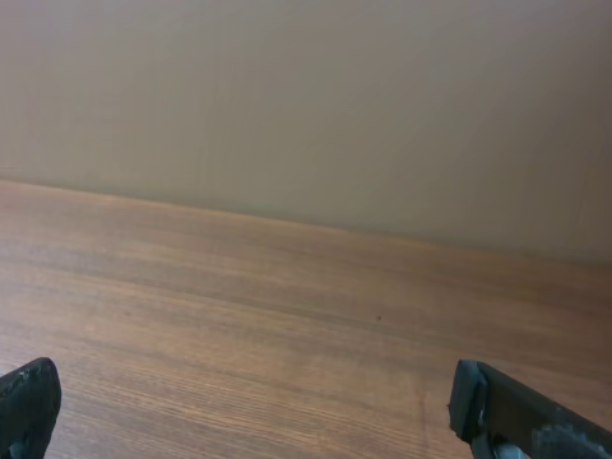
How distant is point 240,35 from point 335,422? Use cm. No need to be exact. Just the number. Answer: 48
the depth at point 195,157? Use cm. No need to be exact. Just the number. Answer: 63
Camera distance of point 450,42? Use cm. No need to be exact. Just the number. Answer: 53
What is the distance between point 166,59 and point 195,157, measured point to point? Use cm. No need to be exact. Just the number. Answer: 15
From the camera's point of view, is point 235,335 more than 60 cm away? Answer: No.
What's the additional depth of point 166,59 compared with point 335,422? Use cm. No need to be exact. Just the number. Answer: 26
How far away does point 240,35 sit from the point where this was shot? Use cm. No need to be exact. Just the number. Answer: 55
